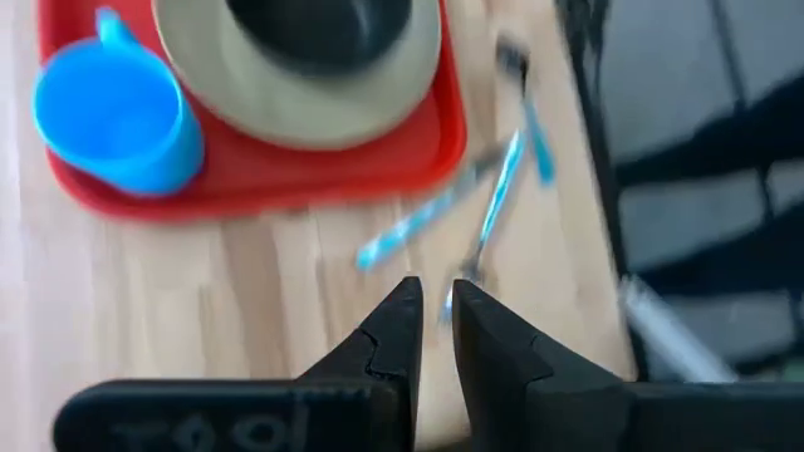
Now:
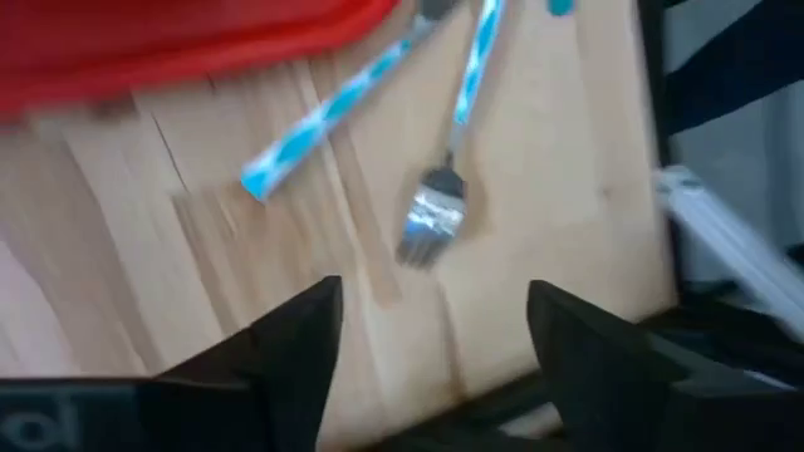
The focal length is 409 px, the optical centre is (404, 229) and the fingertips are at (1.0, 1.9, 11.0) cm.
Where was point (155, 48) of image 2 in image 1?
[325, 184]
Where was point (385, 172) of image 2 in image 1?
[435, 267]
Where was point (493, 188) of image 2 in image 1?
[503, 282]
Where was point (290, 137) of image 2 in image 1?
[386, 238]
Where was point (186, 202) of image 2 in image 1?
[323, 269]
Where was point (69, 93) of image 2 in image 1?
[279, 203]
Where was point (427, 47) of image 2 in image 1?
[467, 196]
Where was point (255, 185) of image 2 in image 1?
[363, 263]
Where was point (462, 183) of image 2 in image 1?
[482, 274]
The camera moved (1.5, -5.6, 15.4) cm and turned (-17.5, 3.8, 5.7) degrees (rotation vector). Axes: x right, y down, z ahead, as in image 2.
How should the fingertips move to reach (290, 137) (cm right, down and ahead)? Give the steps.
Same point in image 1: (386, 238)
Lens distortion: small
Corrected for the turn = (386, 238) rotated by (17.5, -3.8, -5.7) degrees = (352, 113)
Parallax in x = 352 - 290 = 62 px
Pixels from centre = 352 - 404 = -52 px
Depth = (focal length * move right - pixels from centre * move ahead) / parallax = (409 * 1.5 - (-52) * 15.4) / 62 = (613.5 - (-800.8)) / 62 = 1414.3 / 62 = 22.8 cm
Right of the camera = (x - centre x) * depth / focal length = (290 - 404) * 22.8 / 409 = -6.4 cm
Down from the camera = (y - centre y) * depth / focal length = (137 - 229) * 22.8 / 409 = -5.1 cm
From the fingertips = (right, down, depth) - fingertips = (-6.4, -5.1, 22.8) - (1.0, 1.9, 11.0) = (-7.4, -7.0, 11.8) cm
Between the fingers? no
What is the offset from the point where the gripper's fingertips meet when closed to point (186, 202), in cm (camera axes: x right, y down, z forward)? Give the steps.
Same point in image 1: (323, 269)
Lens distortion: small
Corrected for the turn = (323, 269) rotated by (17.5, -3.8, -5.7) degrees = (291, 152)
Parallax in x = 291 - 186 = 105 px
Pixels from centre = 291 - 404 = -113 px
Depth = (focal length * move right - pixels from centre * move ahead) / parallax = (409 * 1.5 - (-113) * 15.4) / 105 = (613.5 - (-1740.2)) / 105 = 2353.7 / 105 = 22.4 cm
Right of the camera: about -12.1 cm
Down from the camera: about -1.5 cm
From the fingertips = (right, down, depth) - fingertips = (-12.1, -1.5, 22.4) - (1.0, 1.9, 11.0) = (-13.1, -3.4, 11.4) cm
Between the fingers? no
